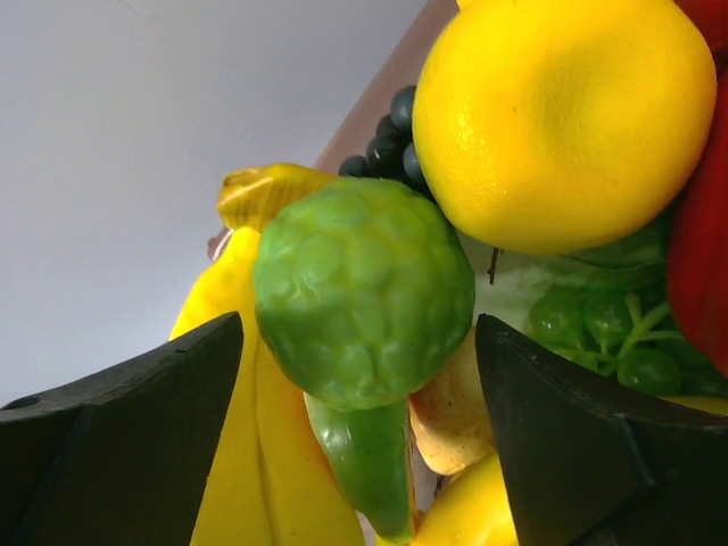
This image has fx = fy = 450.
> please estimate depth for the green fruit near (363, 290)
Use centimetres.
11.8 cm
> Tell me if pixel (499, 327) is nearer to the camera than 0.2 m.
yep
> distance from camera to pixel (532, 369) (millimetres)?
97 mm
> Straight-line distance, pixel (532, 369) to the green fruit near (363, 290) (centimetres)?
4.6 cm
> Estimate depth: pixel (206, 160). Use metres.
0.267 m
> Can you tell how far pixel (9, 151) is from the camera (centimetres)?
21.0 cm
